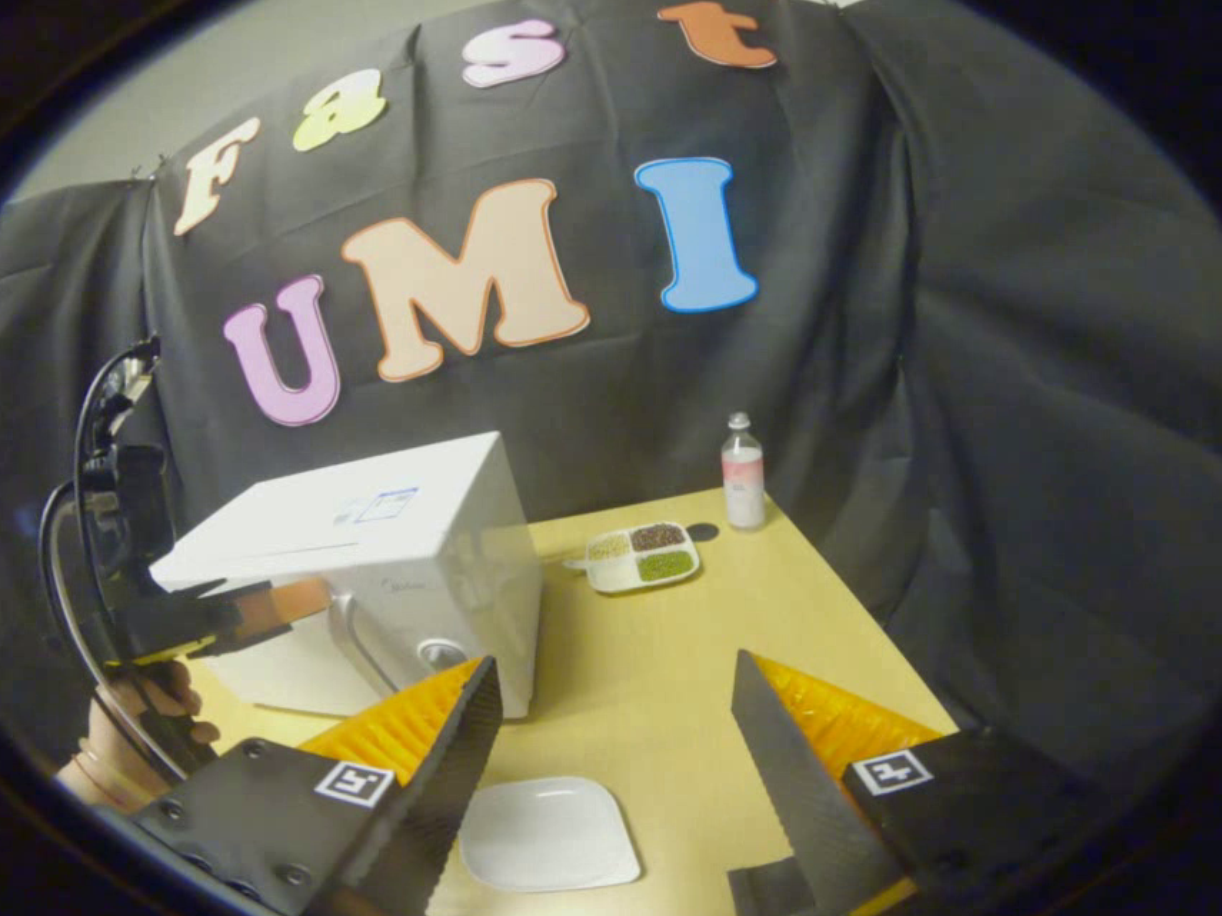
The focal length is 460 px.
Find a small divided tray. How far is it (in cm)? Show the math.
Location: (639, 555)
Edges: (583, 569), (696, 547)
Span in pixels = sqrt((696 - 583)^2 + (569 - 547)^2) = 115 px
Real span ≈ 16.6 cm
Distance from the camera = focal length * real span / span in pixels = 460 * 16.6 / 115 = 66.4 cm
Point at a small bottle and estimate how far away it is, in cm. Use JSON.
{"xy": [742, 472], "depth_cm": 62.1}
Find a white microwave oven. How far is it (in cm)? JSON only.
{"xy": [379, 578], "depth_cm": 30.3}
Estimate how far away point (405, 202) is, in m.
0.57
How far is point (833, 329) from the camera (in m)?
0.68
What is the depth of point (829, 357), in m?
0.70
